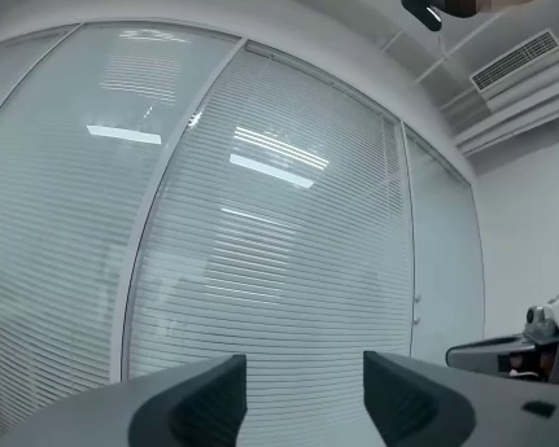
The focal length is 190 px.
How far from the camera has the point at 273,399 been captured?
0.361m

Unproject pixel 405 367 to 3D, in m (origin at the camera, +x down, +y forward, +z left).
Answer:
(0.051, 0.050, -0.045)

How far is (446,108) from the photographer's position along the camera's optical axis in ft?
4.170

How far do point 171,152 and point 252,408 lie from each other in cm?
67.0

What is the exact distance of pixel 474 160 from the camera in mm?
1151

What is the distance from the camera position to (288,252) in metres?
0.505

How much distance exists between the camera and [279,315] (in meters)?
0.442

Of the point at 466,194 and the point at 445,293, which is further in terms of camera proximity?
the point at 466,194

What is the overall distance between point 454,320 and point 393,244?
0.584 metres

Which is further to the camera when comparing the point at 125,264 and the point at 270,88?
the point at 270,88

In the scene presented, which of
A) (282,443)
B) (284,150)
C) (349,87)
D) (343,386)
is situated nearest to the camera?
(282,443)

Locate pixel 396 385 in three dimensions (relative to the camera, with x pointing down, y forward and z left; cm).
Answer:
(5.8, 4.7, -4.1)

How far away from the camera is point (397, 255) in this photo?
63.5cm

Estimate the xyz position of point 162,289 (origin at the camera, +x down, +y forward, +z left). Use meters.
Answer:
(0.133, 0.386, 0.258)

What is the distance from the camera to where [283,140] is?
24.50 inches

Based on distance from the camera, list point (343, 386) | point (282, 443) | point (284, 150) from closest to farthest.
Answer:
point (282, 443), point (343, 386), point (284, 150)

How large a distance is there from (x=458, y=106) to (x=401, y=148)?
1.158 meters

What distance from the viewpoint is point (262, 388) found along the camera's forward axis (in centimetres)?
36.6

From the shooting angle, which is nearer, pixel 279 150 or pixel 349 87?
pixel 279 150

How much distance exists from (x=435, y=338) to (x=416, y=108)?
1424mm

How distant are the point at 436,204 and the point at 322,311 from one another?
864 millimetres

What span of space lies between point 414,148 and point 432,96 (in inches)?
42.06

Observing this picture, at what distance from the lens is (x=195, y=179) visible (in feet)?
1.606
